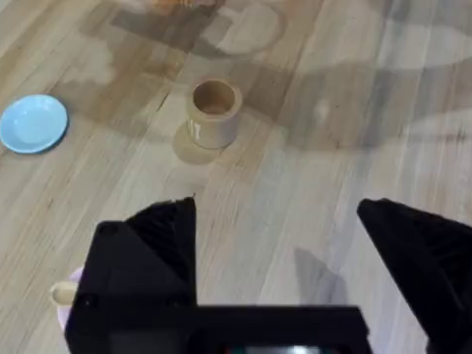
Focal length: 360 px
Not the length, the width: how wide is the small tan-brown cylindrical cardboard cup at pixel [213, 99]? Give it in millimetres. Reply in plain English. Side to side, the width of the small tan-brown cylindrical cardboard cup at pixel [213, 99] is about 51mm.
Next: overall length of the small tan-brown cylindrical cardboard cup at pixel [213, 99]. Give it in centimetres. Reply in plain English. The estimated length of the small tan-brown cylindrical cardboard cup at pixel [213, 99] is 7.5cm.
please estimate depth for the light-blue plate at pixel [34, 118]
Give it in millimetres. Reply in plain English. From the viewpoint of this photo, the light-blue plate at pixel [34, 118] is 425mm away.
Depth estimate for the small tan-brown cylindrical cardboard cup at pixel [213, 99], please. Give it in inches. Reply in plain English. From the viewpoint of this photo, the small tan-brown cylindrical cardboard cup at pixel [213, 99] is 15.4in away.
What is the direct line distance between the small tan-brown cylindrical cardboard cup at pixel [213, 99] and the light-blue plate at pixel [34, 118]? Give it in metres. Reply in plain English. Taking depth into account, the small tan-brown cylindrical cardboard cup at pixel [213, 99] and the light-blue plate at pixel [34, 118] are 0.214m apart.
